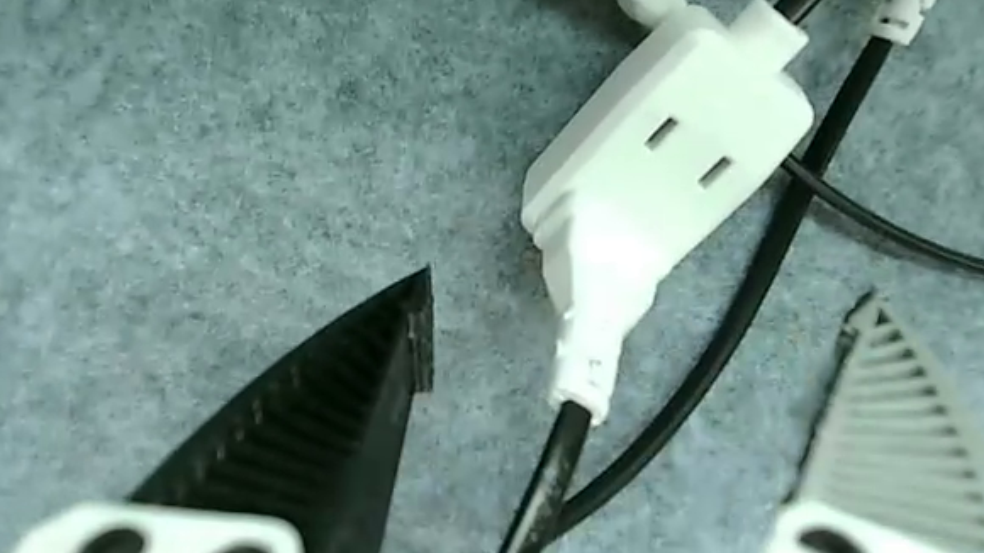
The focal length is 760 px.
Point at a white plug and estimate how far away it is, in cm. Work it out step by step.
Position in the image: (699, 114)
Opposite edges: (556, 308), (770, 6)
Apparent size = sqrt((770 - 556)^2 + (308 - 6)^2) = 370 px
Physical size ≈ 6.0 cm
Depth = focal length * physical size / apparent size = 760 * 6.0 / 370 = 12.3 cm
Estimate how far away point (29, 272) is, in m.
0.15
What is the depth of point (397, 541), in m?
0.17
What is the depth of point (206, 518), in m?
0.08
